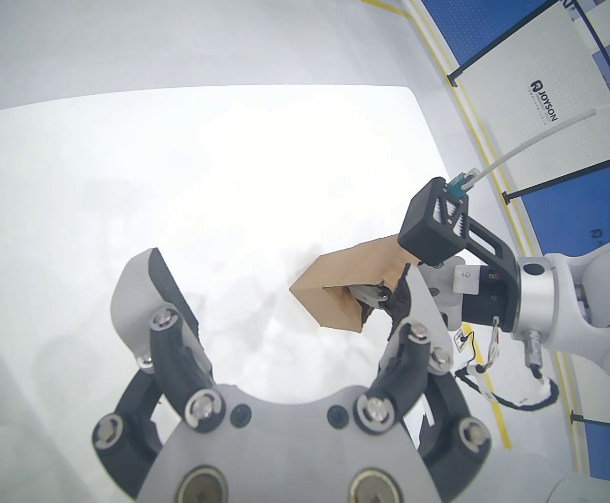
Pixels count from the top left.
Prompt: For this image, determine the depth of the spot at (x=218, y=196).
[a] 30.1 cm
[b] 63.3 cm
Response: [a] 30.1 cm

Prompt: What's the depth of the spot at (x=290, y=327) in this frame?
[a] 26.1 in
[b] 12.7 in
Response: [b] 12.7 in

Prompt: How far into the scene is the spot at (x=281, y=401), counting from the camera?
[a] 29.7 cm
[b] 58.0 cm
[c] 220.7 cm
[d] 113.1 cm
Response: [a] 29.7 cm

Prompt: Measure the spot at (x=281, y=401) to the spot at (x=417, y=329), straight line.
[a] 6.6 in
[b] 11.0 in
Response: [b] 11.0 in

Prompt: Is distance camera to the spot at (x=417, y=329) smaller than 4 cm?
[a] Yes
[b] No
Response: [b] No

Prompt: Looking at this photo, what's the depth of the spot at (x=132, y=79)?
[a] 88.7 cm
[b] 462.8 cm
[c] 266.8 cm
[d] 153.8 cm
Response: [a] 88.7 cm

